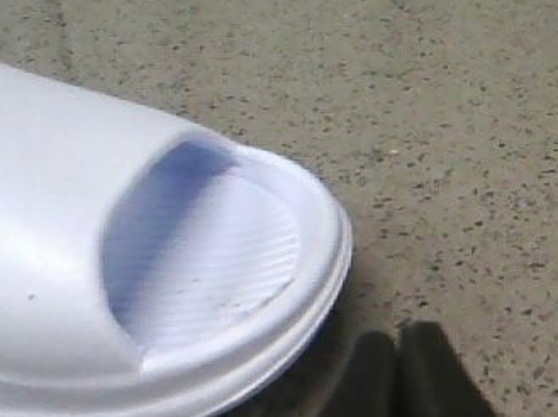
Centering the tool tip on the slipper calls for a sideways translation of 7.0 centimetres left.
The slipper has a depth from the camera of 16.3 centimetres.
